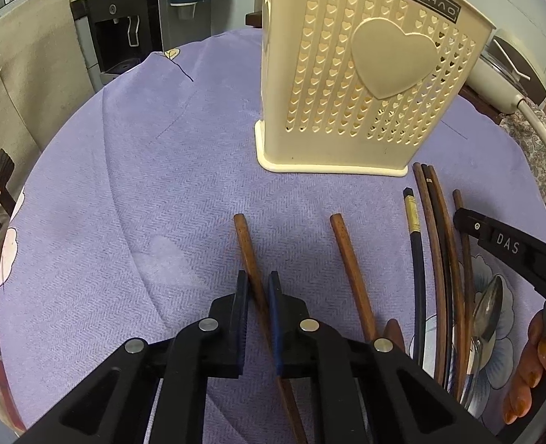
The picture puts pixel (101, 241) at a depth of 12.7 centimetres.
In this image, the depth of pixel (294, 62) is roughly 10.1 centimetres.
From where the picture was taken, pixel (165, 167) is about 16.3 centimetres away.
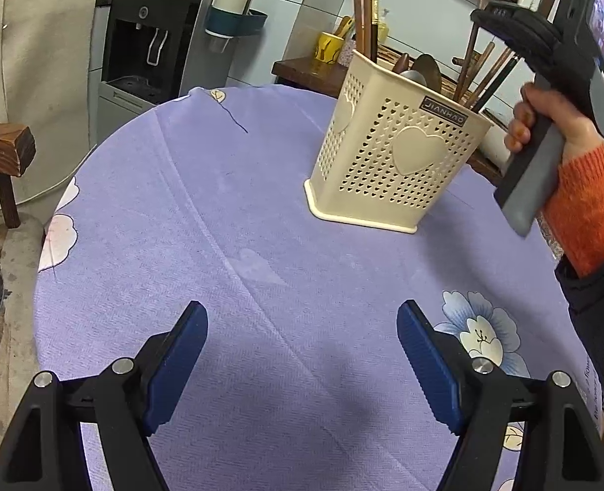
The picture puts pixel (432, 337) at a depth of 9.0 centimetres.
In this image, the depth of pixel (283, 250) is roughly 25.1 centimetres.
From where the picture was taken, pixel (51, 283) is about 15.4 centimetres away.
